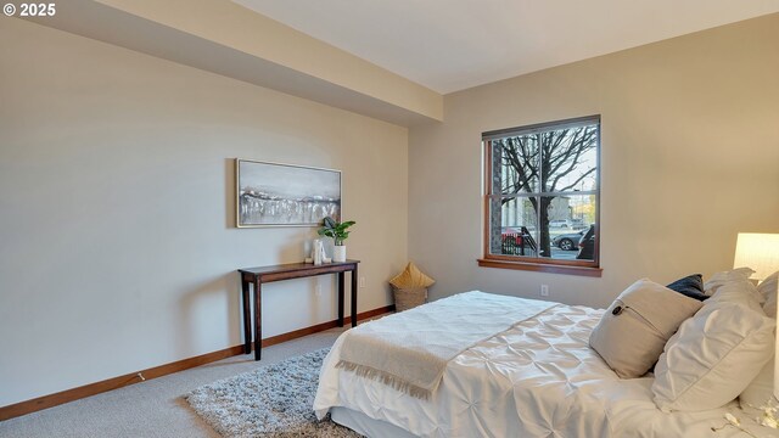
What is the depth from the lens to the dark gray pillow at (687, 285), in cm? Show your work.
Edge pixels: (666, 286), (703, 286)
True span parallel to the image plane ≈ 19.4 cm
Span in pixels = 703 − 666 = 37 px
Focal length ≈ 390 px
Distance = focal length × true span / span in pixels = 390 × 19.4 / 37 = 204.5 cm
